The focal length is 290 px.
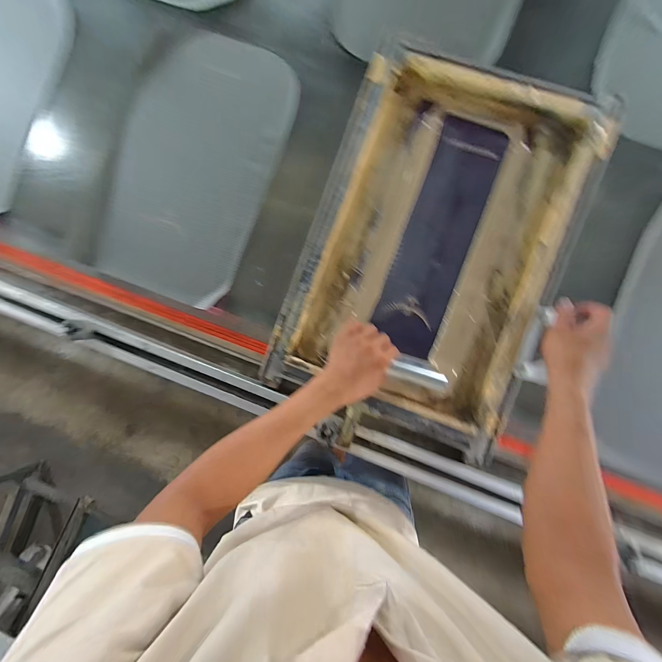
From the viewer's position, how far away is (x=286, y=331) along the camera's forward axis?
51.9 cm

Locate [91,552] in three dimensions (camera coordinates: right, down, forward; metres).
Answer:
(-0.191, 0.177, 0.228)

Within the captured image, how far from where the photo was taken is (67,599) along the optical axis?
198mm

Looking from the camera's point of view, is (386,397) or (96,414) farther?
(96,414)

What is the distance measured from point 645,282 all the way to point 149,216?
4.376ft

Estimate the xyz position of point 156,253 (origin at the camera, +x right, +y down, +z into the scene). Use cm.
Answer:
(-35.2, -15.7, 57.8)

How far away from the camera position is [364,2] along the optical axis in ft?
1.897

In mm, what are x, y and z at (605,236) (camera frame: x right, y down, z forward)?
(511, -176, 532)

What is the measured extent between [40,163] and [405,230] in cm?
72.9

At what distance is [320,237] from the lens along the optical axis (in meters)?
0.519

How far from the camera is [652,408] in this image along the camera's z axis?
2.395ft

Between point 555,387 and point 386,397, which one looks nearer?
point 555,387

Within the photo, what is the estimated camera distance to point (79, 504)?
4.023 feet

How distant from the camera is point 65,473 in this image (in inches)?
57.75

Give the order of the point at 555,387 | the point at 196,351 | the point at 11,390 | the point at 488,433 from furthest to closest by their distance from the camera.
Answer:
the point at 11,390, the point at 196,351, the point at 488,433, the point at 555,387

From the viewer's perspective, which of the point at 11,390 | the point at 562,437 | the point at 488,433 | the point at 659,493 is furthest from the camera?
the point at 11,390

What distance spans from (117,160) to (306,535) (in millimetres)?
732

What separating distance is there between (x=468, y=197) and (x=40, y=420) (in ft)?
6.703

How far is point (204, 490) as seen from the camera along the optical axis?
30.7 centimetres

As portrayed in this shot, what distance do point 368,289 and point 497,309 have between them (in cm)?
23.4

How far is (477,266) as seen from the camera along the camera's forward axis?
51.9 centimetres

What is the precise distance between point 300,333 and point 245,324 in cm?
11.5

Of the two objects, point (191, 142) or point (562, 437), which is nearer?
point (562, 437)
